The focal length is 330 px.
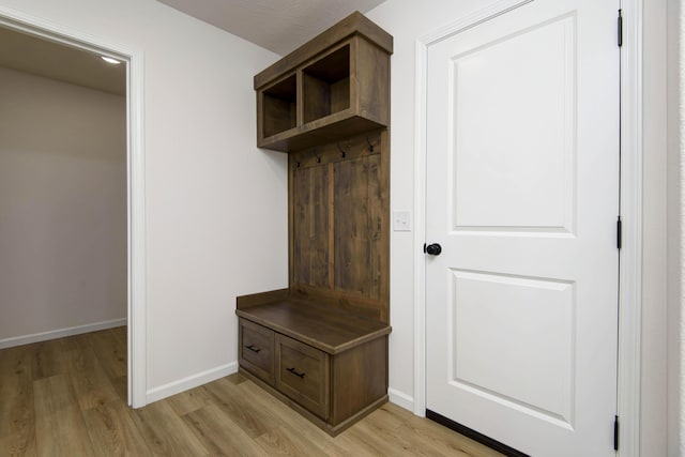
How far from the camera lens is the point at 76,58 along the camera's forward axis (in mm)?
2658

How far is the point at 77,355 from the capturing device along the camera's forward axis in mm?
2682

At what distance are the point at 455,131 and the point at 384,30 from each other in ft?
2.66

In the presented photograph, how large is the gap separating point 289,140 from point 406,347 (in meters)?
1.56

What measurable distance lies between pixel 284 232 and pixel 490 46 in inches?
74.6

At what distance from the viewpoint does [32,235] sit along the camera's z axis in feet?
9.83

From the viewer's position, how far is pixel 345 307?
224cm

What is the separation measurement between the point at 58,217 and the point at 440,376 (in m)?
3.64

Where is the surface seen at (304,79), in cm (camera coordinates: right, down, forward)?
(-25, -98, 215)

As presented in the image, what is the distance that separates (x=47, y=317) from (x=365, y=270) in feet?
10.3

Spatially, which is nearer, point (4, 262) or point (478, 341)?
point (478, 341)

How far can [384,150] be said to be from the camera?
1979 mm

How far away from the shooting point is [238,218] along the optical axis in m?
2.42

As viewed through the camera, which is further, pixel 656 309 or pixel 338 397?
pixel 338 397

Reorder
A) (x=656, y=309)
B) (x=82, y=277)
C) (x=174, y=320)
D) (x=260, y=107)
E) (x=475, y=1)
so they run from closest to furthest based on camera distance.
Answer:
(x=656, y=309), (x=475, y=1), (x=174, y=320), (x=260, y=107), (x=82, y=277)

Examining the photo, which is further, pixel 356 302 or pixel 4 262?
pixel 4 262

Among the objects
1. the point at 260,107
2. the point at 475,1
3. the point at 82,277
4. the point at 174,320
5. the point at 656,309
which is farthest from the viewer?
the point at 82,277

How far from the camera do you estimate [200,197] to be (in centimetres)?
222

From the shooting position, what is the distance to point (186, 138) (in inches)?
84.7

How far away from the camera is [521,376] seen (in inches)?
58.6

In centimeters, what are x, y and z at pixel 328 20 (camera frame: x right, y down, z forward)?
(-10, -138, 218)

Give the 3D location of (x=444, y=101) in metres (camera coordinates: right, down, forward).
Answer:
(0.54, -0.68, 1.73)

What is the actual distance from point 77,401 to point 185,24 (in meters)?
2.46
